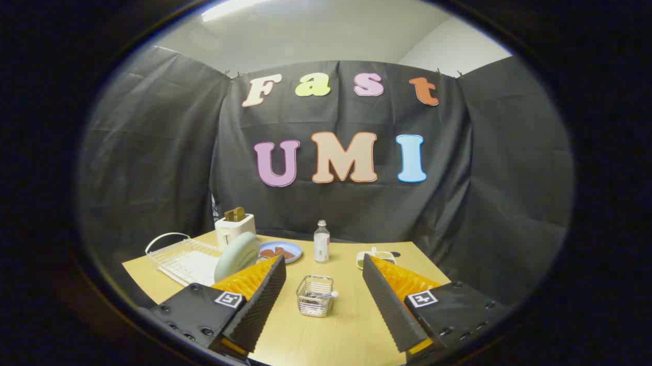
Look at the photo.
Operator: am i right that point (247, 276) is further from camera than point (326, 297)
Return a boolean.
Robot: False
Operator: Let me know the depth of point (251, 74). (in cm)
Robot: 100.6 centimeters.
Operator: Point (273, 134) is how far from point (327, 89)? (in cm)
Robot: 47.9 centimeters.
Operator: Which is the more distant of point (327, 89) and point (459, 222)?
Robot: Point (327, 89).
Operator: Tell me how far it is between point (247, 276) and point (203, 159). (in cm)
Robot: 111.9 centimeters.
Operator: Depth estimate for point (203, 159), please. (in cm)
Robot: 88.8 centimeters.
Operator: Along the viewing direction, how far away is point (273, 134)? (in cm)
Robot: 98.9 centimeters.
